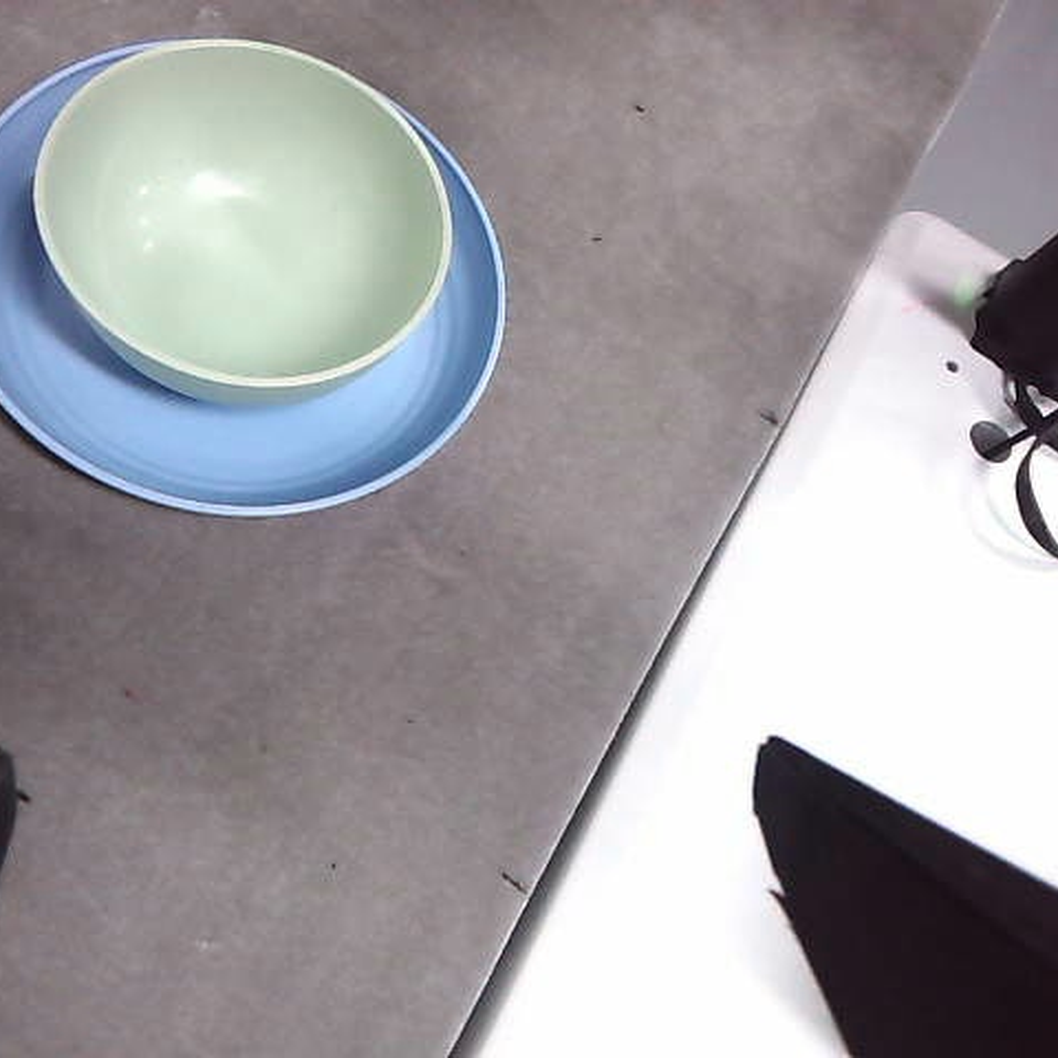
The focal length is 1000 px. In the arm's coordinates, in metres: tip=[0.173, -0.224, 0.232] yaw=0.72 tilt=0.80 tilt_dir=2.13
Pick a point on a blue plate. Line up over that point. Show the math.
Blue plate: pixel (159, 446)
Where the gripper would land: (287, 905)
Offset right in the image ≈ -0.051 m
Offset up in the image ≈ 0.150 m
Image right, in the arm's axes = (cos(yaw), sin(yaw)) = (cos(0.72), sin(0.72)) = (0.752, 0.659)
Image up, in the arm's axes = (-sin(yaw), cos(yaw)) = (-0.659, 0.752)
Move = offset right × image right + offset up × image up = -0.051 × (0.752, 0.659) + 0.150 × (-0.659, 0.752) = (-0.137, 0.079) m
Target = tip + move = (0.173, -0.224) + (-0.137, 0.079) = (0.036, -0.145) m
Distance to move = √((-0.137)² + 0.079²) = 0.158 m
Lined up already (within 0.02 m)? 0.158 ≥ 0.02, so no
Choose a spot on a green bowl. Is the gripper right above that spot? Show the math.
Green bowl: pixel (243, 210)
Where the gripper would land: (287, 905)
Offset right in the image ≈ -0.027 m
Offset up in the image ≈ 0.253 m
Image right, in the arm's axes = (cos(yaw), sin(yaw)) = (cos(0.72), sin(0.72)) = (0.752, 0.659)
Image up, in the arm's axes = (-sin(yaw), cos(yaw)) = (-0.659, 0.752)
Move = offset right × image right + offset up × image up = -0.027 × (0.752, 0.659) + 0.253 × (-0.659, 0.752) = (-0.187, 0.172) m
Target = tip + move = (0.173, -0.224) + (-0.187, 0.172) = (-0.014, -0.052) m
Distance to move = √((-0.187)² + 0.172²) = 0.254 m
Lined up (within 0.02 m)? 0.254 ≥ 0.02, so no
